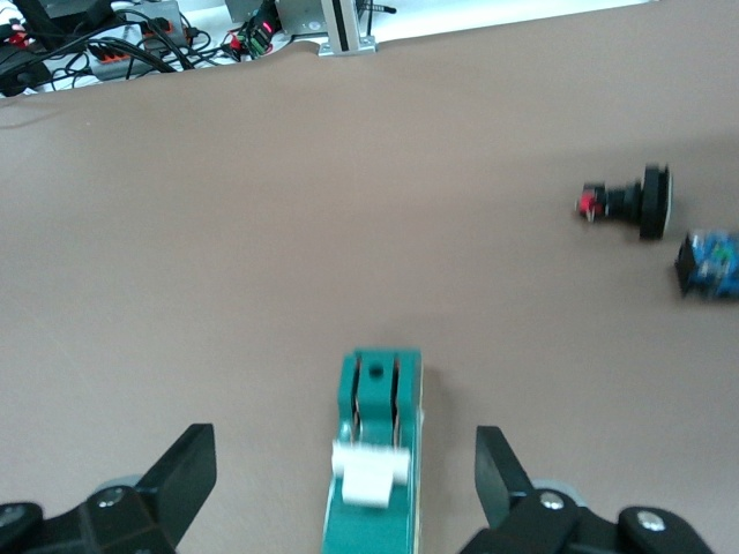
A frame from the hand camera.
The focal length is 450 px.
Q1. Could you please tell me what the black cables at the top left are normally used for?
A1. Carrying electrical power or signals

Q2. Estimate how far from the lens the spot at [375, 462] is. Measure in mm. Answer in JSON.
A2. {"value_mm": 221}

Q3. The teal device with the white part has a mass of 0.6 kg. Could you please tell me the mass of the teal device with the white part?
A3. The teal device has a mass of 0.6 kg.

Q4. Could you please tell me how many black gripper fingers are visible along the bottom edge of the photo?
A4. Two gripper fingers

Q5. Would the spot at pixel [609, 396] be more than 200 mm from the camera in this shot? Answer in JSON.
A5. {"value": true}

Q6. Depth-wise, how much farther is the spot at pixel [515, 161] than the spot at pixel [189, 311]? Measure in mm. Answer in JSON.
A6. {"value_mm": 60}

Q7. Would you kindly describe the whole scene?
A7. A plain beige-brown surface holds a teal device with a white part near the bottom centre, with a black cylindrical part with a red section and a small blue item at the right. Black gripper fingers reach in from the bottom corners. Cables, grey equipment and a metal upright can be seen beyond the surface at the top left.

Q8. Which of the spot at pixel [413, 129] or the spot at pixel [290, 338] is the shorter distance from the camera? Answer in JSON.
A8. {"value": "spot at pixel [290, 338]"}

